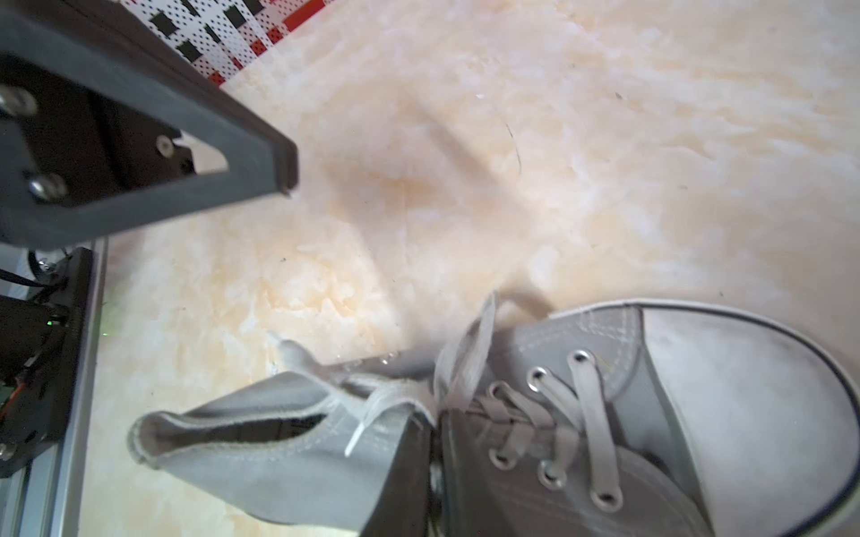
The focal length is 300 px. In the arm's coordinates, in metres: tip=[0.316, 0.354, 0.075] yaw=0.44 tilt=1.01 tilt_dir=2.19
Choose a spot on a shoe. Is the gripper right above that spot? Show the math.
Shoe: pixel (661, 418)
Where the gripper would land: (434, 435)
Gap right in the image: about 0.072 m
Gap up in the image: about 0.005 m
Image right, in the arm's axes = (cos(yaw), sin(yaw)) = (cos(0.44), sin(0.44)) = (0.905, 0.426)
Image up, in the arm's axes = (-sin(yaw), cos(yaw)) = (-0.426, 0.905)
Move = gap right * image right + gap up * image up = 0.072 * (0.905, 0.426) + 0.005 * (-0.426, 0.905) = (0.063, 0.035) m
Target = tip + move = (0.316, 0.354) + (0.063, 0.035) = (0.379, 0.389) m
Length of the move = sqrt(0.063^2 + 0.035^2) = 0.072 m
Lined up (within 0.02 m)? 0.072 >= 0.02, so no
